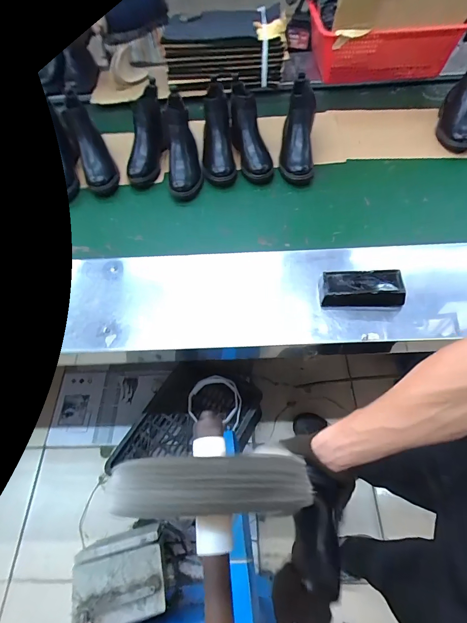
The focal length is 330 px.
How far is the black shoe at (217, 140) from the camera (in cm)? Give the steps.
Edges: (211, 81), (225, 187)
True size parallel to the image plane ≈ 29.6 cm
Apparent size = sqrt((225 - 211)^2 + (187 - 81)^2) = 107 px
Distance from the camera = focal length * true size / apparent size = 330 * 29.6 / 107 = 91.3 cm
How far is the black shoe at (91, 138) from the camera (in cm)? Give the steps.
Edges: (69, 90), (109, 196)
True size parallel to the image plane ≈ 30.4 cm
Apparent size = sqrt((109 - 69)^2 + (196 - 90)^2) = 113 px
Distance from the camera = focal length * true size / apparent size = 330 * 30.4 / 113 = 88.8 cm
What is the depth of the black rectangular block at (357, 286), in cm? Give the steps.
Edges: (318, 290), (405, 290)
True size parallel to the image plane ≈ 17.3 cm
Apparent size = 405 - 318 = 87 px
Distance from the camera = focal length * true size / apparent size = 330 * 17.3 / 87 = 65.6 cm
